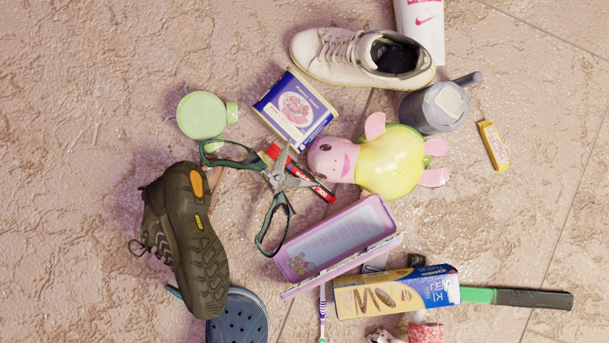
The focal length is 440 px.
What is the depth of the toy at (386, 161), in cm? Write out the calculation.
Edge pixels: (324, 136), (438, 187)
Physical span across the line of sight ≈ 20.7 cm
Span in pixels = √((438 − 324)² + (187 − 136)²) = 125 px
Distance from the camera = focal length × physical span / span in pixels = 440 × 20.7 / 125 = 72.9 cm
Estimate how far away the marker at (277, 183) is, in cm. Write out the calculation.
Edge pixels: (281, 149), (288, 223)
Physical span across the line of sight ≈ 12.7 cm
Span in pixels = √((288 − 281)² + (223 − 149)²) = 74 px
Distance from the camera = focal length × physical span / span in pixels = 440 × 12.7 / 74 = 75.5 cm
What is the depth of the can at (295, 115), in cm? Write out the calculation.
Edge pixels: (270, 87), (318, 134)
Physical span across the line of sight ≈ 11.1 cm
Span in pixels = √((318 − 270)² + (134 − 87)²) = 67 px
Distance from the camera = focal length × physical span / span in pixels = 440 × 11.1 / 67 = 72.9 cm
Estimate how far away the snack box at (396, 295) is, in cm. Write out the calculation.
Edge pixels: (334, 299), (459, 283)
Physical span across the line of sight ≈ 21.0 cm
Span in pixels = √((459 − 334)² + (299 − 283)²) = 126 px
Distance from the camera = focal length × physical span / span in pixels = 440 × 21.0 / 126 = 73.3 cm
